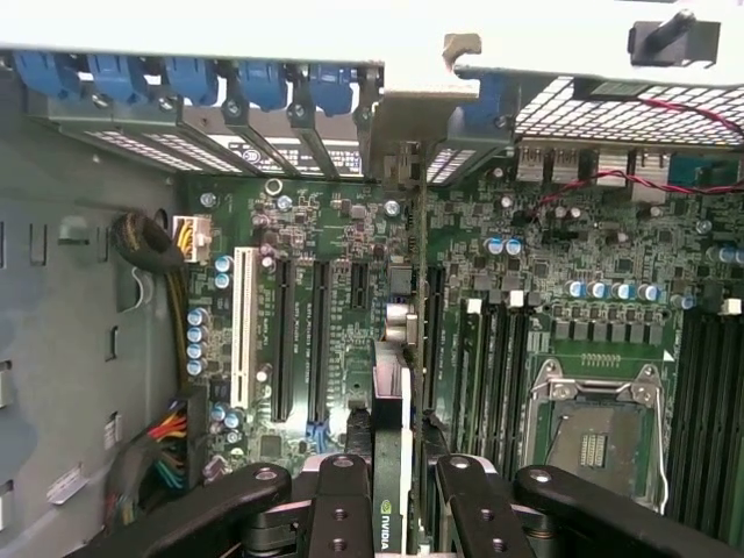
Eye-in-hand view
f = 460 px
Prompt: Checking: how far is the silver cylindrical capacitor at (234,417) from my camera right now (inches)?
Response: 9.9 inches

